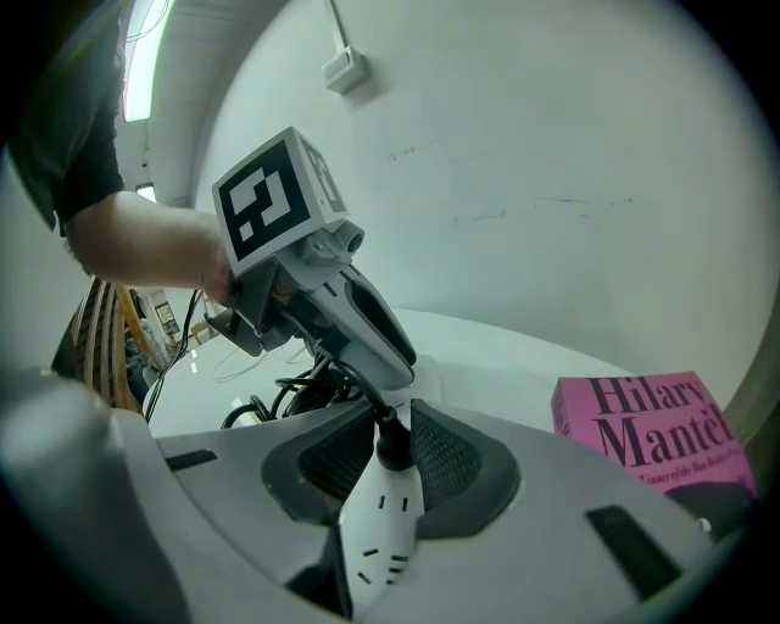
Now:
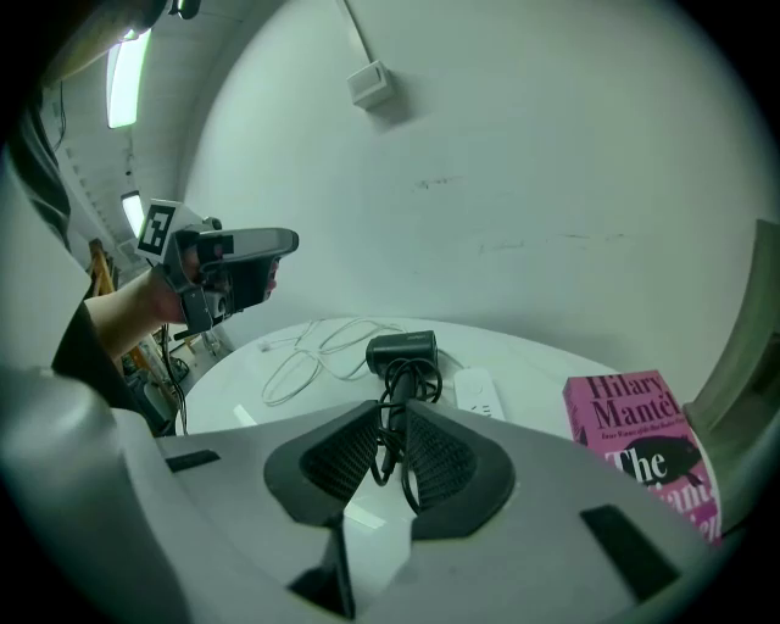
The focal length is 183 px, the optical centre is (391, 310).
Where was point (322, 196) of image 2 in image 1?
hidden
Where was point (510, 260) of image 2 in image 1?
[490, 233]
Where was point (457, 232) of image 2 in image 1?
[428, 204]
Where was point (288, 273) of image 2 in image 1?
hidden
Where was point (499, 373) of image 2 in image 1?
[463, 369]
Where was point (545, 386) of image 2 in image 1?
[526, 392]
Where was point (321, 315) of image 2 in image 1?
hidden
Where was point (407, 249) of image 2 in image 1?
[378, 228]
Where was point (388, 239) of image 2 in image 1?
[359, 219]
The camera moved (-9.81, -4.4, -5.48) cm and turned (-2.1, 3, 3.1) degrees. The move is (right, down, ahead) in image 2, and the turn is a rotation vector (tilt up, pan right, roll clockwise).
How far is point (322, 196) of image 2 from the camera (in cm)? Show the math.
Same point in image 1: hidden, so can't triangulate
Estimated depth ≈ 46.3 cm
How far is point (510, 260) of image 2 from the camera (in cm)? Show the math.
Same point in image 1: (490, 233)
Lens distortion: too large to triangulate
Estimated depth ≈ 33.3 cm
